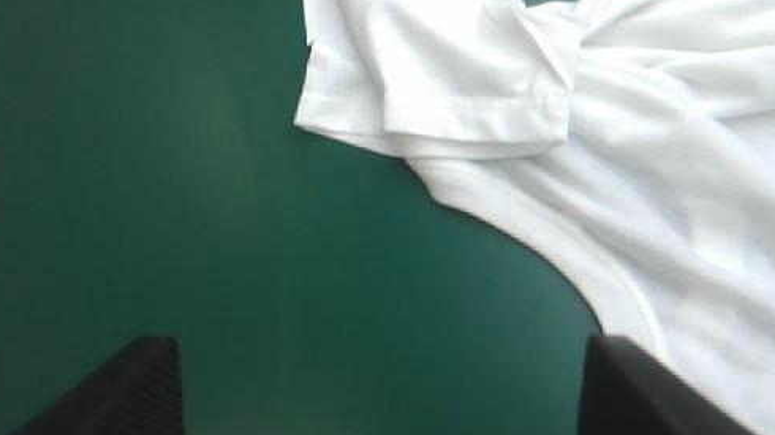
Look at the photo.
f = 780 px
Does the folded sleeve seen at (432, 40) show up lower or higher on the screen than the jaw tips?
Higher.

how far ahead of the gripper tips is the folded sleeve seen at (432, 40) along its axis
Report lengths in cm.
34.6 cm.

